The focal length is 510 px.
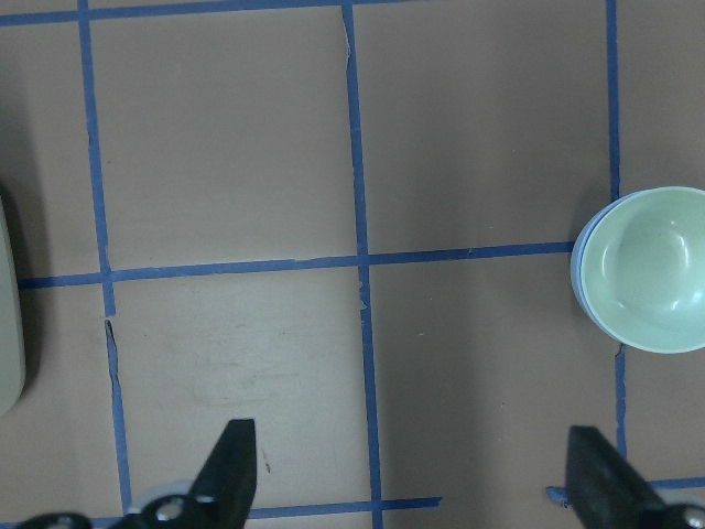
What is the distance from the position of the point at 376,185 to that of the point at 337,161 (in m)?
0.042

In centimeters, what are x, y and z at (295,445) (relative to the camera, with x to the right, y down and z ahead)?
(-5.7, 17.2, 49.0)

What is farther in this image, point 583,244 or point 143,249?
point 143,249

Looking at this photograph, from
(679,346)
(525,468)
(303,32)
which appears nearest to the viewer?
(679,346)

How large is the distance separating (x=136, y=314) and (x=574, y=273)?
40.2cm

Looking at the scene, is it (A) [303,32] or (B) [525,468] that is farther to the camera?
(B) [525,468]

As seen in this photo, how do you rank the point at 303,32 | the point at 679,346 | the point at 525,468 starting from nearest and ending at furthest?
the point at 679,346 < the point at 303,32 < the point at 525,468

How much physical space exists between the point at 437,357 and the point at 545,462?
0.487 ft

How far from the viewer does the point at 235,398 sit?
487 mm

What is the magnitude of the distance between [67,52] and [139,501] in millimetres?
428

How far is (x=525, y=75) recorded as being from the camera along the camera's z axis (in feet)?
1.542

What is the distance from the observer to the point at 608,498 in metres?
0.121

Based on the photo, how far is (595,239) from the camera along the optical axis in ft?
1.479

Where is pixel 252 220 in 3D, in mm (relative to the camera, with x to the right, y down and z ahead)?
(-95, -43, 476)

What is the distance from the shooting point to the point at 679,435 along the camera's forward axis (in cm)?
49.6

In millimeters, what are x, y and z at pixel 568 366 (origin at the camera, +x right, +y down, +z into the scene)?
(205, 96, 491)

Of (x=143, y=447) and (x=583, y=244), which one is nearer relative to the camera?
(x=583, y=244)

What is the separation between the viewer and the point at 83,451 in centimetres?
49.0

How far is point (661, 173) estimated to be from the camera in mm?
479

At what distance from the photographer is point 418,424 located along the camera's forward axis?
19.33 inches

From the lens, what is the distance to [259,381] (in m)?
0.486

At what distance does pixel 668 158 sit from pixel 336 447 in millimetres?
416

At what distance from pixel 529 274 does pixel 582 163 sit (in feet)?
0.376
